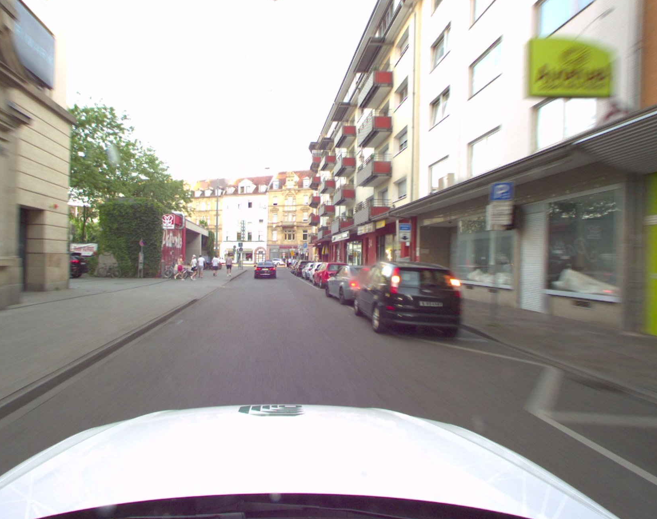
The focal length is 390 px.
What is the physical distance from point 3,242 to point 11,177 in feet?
6.86

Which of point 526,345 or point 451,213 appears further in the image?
point 451,213

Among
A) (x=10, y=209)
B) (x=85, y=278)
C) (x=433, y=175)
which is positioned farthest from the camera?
(x=85, y=278)

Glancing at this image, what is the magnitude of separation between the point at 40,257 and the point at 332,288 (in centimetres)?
1135

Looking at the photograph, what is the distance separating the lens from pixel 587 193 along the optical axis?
10844 mm

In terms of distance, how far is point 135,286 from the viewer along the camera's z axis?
60.9 ft

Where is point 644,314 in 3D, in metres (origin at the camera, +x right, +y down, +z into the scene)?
(6.37, 1.13, 9.27)

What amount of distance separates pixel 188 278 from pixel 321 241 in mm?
27297

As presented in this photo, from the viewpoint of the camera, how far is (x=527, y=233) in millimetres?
13000

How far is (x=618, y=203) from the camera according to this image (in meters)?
9.87

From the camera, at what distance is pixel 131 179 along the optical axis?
41071 millimetres

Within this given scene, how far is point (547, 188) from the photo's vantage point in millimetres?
12078

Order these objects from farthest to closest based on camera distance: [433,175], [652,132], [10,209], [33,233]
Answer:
[433,175] → [33,233] → [10,209] → [652,132]

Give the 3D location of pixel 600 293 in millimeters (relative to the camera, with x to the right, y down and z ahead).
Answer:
(6344, 791, 10550)

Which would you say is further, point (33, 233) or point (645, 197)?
point (33, 233)

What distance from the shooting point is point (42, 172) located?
1284 centimetres

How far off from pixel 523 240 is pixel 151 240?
21.6 meters

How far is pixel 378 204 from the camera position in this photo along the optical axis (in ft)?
92.8

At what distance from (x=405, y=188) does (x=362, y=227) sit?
465 centimetres

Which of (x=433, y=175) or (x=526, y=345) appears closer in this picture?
(x=526, y=345)

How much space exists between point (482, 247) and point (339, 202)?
19879 millimetres

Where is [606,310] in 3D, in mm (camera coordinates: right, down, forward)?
(6325, 1164, 10298)

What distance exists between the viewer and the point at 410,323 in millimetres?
8185
